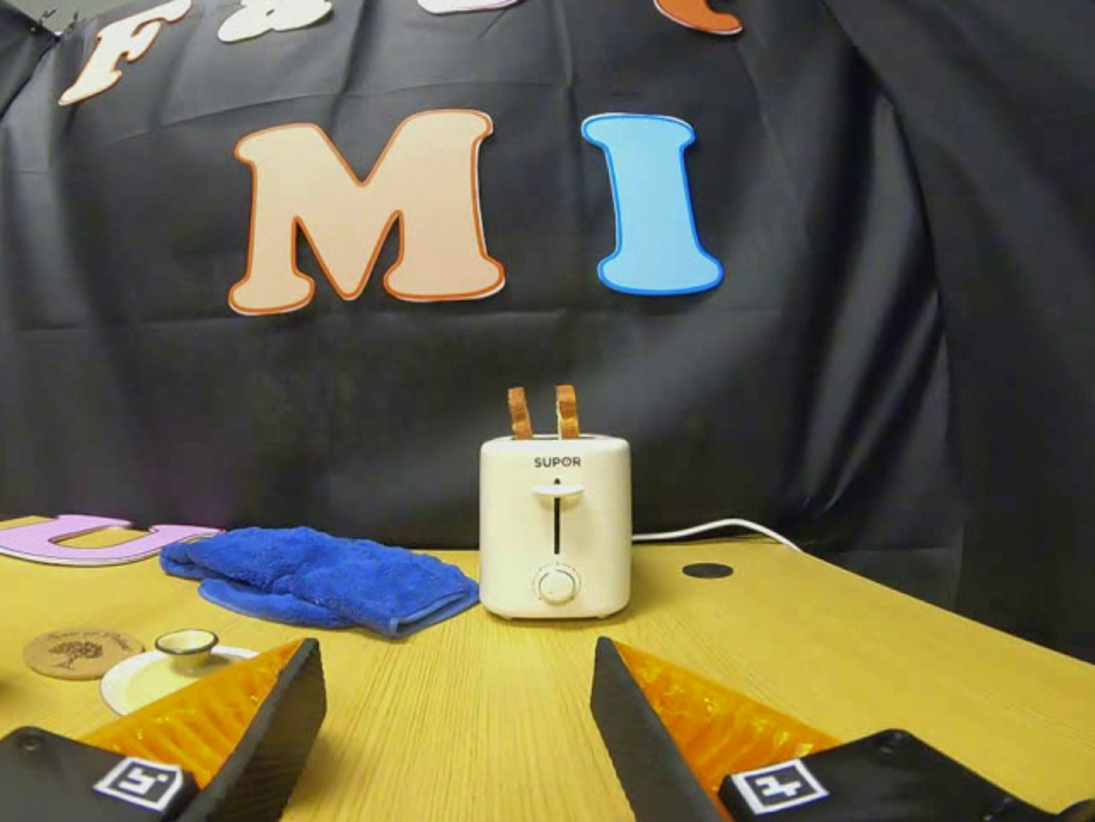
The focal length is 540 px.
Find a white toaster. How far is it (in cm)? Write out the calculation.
Location: (550, 480)
Endpoints: (480, 526), (630, 526)
Size in pixels = 630 - 480 = 150 px
Physical size ~ 13.0 cm
Distance = focal length * physical size / size in pixels = 540 * 13.0 / 150 = 46.8 cm
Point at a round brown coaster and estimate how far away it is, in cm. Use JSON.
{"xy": [72, 654], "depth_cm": 28.7}
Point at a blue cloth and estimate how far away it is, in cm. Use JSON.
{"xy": [301, 577], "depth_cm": 47.9}
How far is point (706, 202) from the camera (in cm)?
66.9
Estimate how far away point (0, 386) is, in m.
0.733
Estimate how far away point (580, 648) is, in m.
0.382
